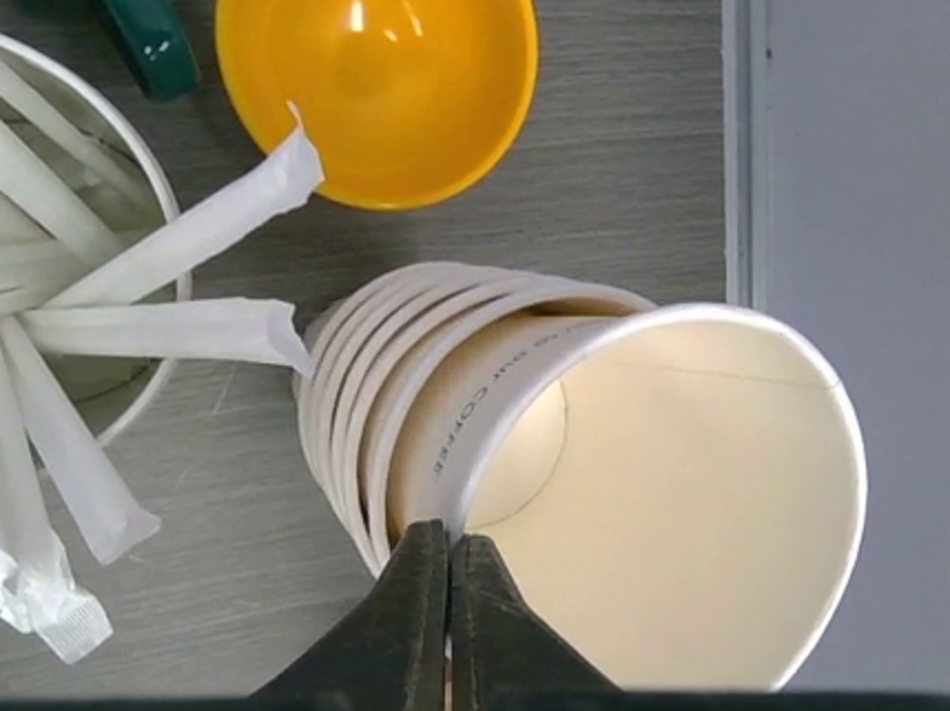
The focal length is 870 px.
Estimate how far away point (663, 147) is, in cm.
39.5
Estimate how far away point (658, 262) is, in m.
0.404
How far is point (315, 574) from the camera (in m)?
0.384
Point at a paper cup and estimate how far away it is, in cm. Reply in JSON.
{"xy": [661, 466], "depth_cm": 20.5}
